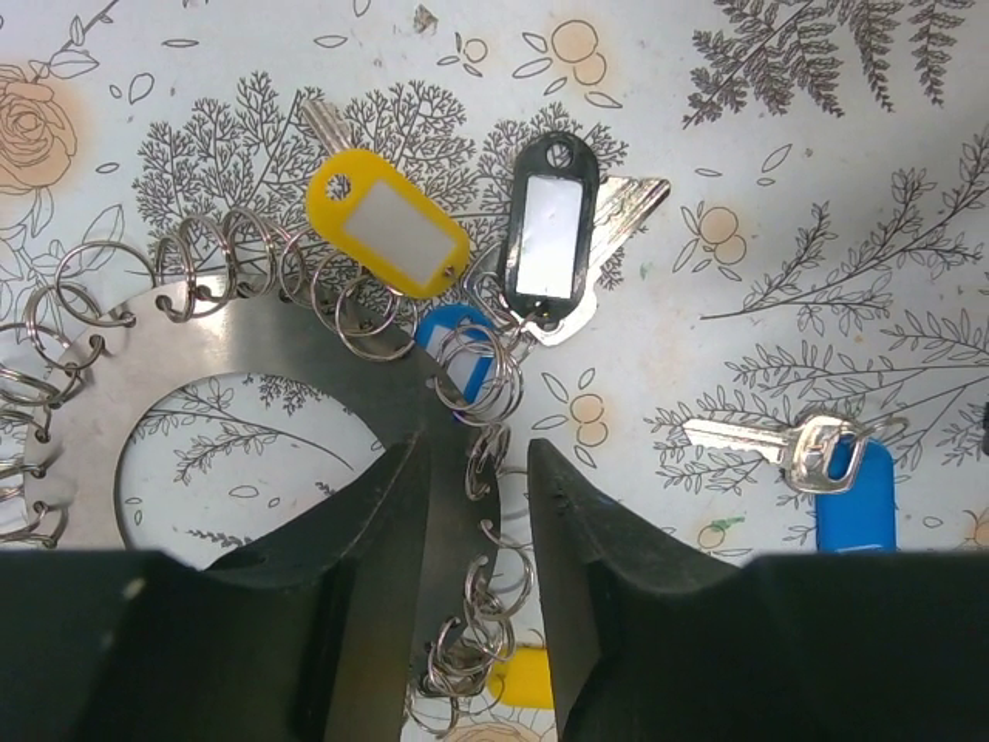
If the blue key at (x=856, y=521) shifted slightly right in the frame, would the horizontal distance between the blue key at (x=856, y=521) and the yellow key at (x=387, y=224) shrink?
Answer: No.
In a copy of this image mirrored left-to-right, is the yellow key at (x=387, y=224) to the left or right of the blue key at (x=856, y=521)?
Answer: Right.
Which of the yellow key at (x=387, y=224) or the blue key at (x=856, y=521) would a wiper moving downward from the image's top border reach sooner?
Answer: The yellow key.
